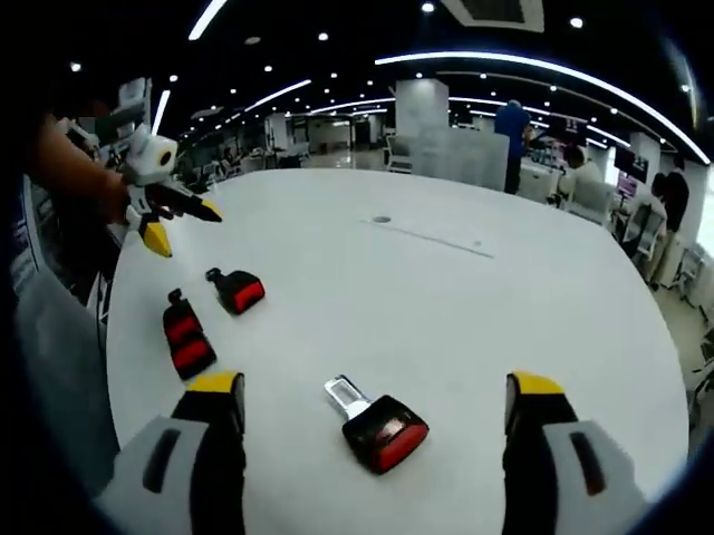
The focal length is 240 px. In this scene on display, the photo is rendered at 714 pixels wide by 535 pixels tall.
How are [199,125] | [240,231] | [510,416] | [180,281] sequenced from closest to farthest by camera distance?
[510,416] → [180,281] → [240,231] → [199,125]

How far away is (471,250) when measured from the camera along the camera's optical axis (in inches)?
15.52

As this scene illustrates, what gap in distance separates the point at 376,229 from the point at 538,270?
32.7 centimetres

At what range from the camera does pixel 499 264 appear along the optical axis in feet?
1.14

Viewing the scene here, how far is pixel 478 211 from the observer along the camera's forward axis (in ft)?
1.92

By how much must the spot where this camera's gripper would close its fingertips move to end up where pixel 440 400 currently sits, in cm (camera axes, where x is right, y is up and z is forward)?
(6.0, -4.6, 4.6)

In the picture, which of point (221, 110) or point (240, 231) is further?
point (221, 110)

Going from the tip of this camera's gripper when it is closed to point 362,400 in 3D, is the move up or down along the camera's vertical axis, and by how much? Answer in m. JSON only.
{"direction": "down", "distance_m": 0.039}

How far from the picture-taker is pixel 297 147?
16.843ft

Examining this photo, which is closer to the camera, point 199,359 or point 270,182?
point 199,359

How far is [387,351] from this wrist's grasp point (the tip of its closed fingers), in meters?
0.10

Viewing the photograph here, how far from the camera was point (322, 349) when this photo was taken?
0.23 meters

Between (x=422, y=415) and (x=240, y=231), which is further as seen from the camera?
(x=240, y=231)

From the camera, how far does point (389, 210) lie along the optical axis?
58.7 centimetres

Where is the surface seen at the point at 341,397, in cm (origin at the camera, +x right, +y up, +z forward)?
(-1.9, -10.3, 17.5)

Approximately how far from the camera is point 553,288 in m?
0.29

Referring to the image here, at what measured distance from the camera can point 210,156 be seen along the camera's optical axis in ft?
15.16

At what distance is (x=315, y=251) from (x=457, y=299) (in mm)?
250

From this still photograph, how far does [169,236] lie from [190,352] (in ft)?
2.06

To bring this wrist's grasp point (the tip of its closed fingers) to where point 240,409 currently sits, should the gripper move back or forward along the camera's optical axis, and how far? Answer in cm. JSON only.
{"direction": "back", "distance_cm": 4.5}

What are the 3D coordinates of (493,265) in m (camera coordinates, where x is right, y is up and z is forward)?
(0.212, 0.013, 0.347)

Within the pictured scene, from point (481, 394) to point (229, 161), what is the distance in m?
6.50

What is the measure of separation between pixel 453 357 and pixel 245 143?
6829mm

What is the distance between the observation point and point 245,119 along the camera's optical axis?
472.1cm

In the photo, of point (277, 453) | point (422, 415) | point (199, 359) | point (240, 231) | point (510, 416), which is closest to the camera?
point (510, 416)

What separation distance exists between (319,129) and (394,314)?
21.280 feet

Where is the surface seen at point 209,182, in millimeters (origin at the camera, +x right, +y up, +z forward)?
(-940, 551, 1116)
